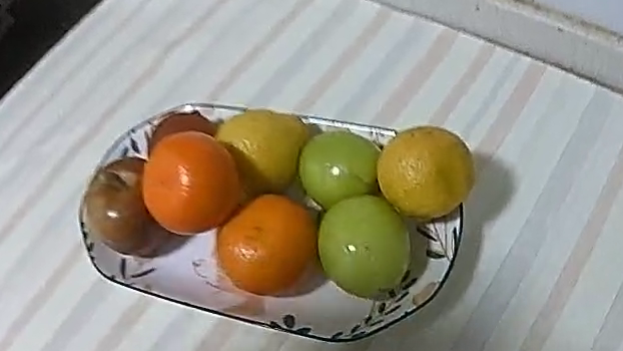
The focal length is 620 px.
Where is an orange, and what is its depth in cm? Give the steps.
Pixel: (266, 245)
Edges: (232, 282), (306, 208)
Size in the image = √((306 − 232)² + (282 − 208)²) = 105 px
Actual size ≈ 6.4 cm
Depth = focal length × actual size / size in the image = 620 × 6.4 / 105 = 37.8 cm
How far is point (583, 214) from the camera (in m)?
0.402
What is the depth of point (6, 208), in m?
0.493
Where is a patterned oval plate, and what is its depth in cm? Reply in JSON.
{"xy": [183, 273], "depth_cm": 41.8}
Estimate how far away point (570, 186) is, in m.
0.415
